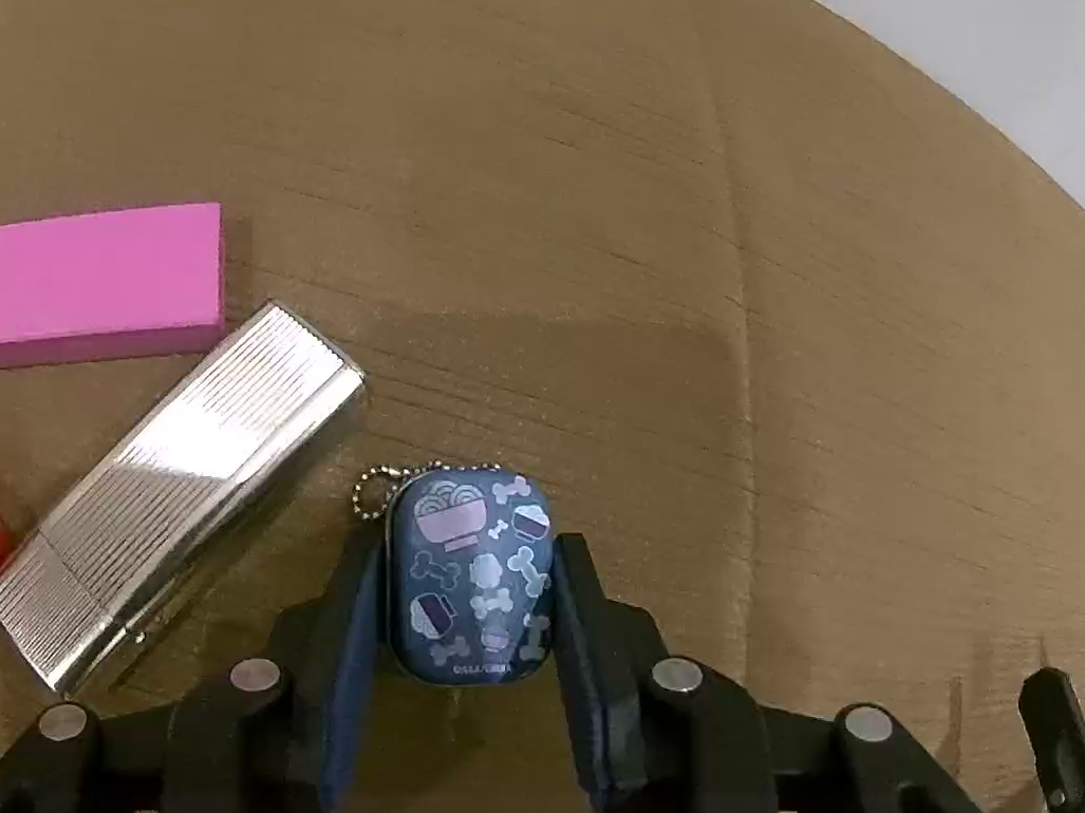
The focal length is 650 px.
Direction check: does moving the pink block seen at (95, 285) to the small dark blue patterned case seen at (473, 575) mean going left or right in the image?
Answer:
right
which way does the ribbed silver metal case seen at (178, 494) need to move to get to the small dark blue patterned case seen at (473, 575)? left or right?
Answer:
right
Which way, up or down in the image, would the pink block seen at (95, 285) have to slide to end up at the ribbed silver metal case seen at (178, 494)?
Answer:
down
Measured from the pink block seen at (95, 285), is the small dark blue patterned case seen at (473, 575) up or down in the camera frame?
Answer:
down
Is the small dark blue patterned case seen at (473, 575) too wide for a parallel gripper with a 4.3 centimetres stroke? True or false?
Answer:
false
